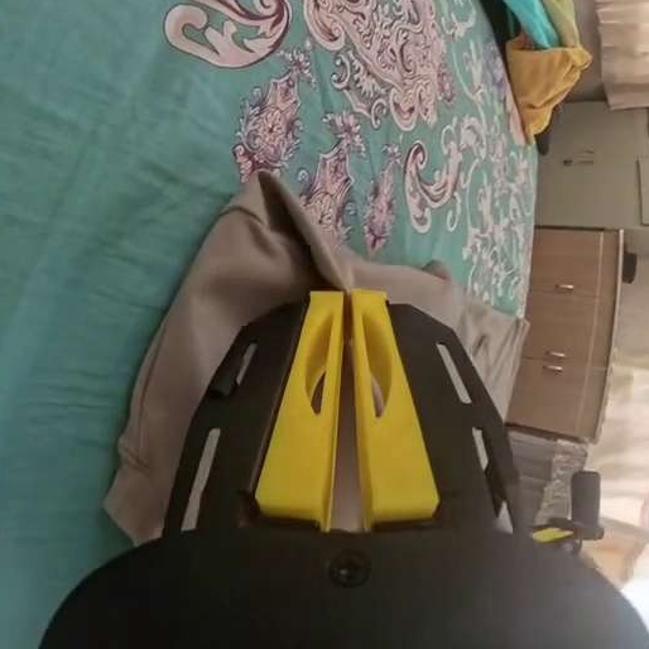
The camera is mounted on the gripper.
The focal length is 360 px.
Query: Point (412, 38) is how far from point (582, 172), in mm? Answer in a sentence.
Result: Between point (582, 172) and point (412, 38), the distance is 2290mm.
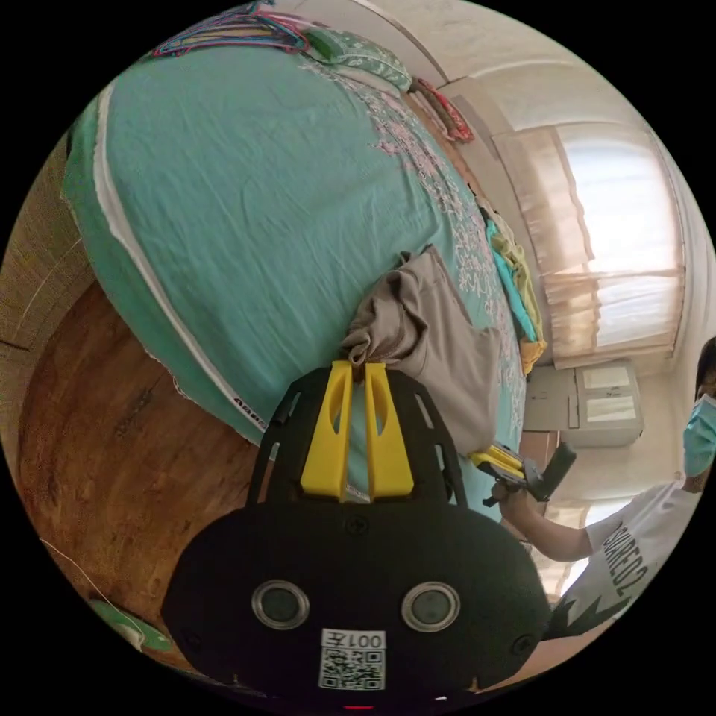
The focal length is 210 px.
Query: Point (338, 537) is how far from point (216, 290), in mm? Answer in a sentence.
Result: Between point (216, 290) and point (338, 537), the distance is 134mm.
